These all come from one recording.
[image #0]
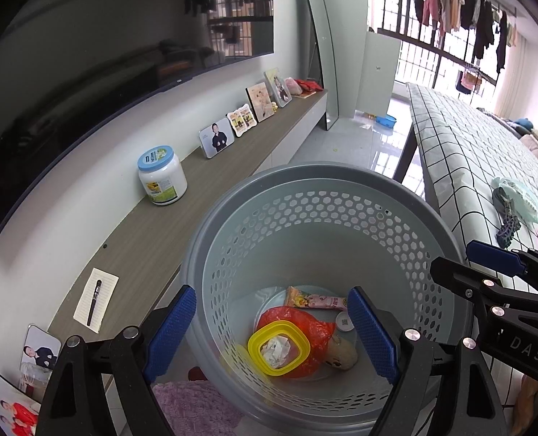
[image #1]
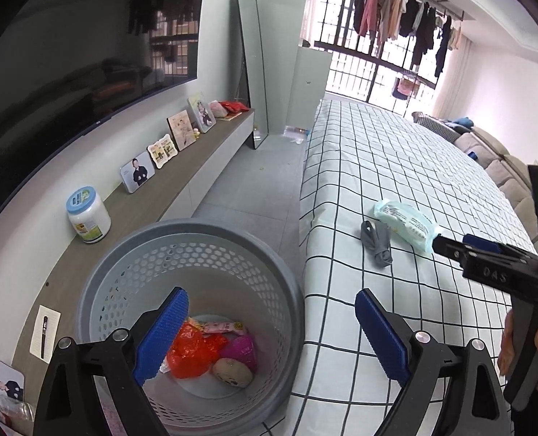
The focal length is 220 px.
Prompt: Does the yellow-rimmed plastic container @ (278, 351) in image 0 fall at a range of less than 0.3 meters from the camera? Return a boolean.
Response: True

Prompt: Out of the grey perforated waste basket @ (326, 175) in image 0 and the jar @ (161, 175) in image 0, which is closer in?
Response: grey perforated waste basket

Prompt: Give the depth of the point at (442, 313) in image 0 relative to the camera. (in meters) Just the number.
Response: 0.153

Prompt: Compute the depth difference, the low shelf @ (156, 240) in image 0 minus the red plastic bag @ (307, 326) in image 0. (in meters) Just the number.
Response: 0.326

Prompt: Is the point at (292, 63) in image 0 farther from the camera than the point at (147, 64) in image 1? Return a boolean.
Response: True

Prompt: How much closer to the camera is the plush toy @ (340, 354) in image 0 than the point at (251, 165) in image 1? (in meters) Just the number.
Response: 1.458

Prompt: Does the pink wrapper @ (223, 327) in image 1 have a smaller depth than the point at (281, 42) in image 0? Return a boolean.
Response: True

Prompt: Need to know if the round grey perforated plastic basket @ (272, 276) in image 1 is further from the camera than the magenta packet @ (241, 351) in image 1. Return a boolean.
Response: False

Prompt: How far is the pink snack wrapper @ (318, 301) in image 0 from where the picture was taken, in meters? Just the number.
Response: 0.370

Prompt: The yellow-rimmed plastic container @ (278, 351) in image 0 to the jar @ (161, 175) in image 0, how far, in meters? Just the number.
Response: 0.567

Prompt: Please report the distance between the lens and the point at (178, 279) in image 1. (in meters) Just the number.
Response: 0.330

